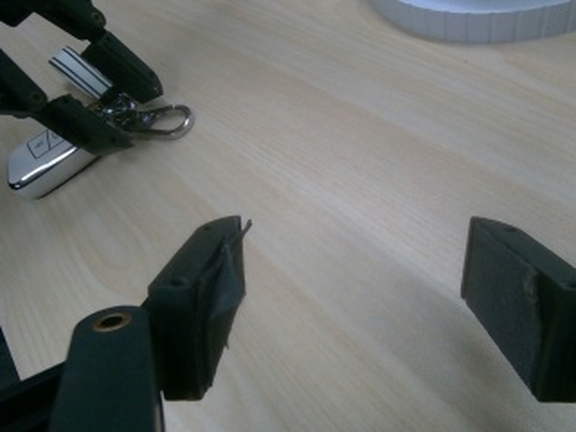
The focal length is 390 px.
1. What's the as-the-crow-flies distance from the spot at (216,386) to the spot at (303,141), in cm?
Roughly 11.3 cm.
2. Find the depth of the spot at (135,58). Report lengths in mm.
Roughly 221 mm.
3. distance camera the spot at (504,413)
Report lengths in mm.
Roughly 110 mm.
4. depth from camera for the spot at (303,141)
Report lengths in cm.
Roughly 19.0 cm.
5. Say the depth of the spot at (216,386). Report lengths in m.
Roughly 0.148 m.
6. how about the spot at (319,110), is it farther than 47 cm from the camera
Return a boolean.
False
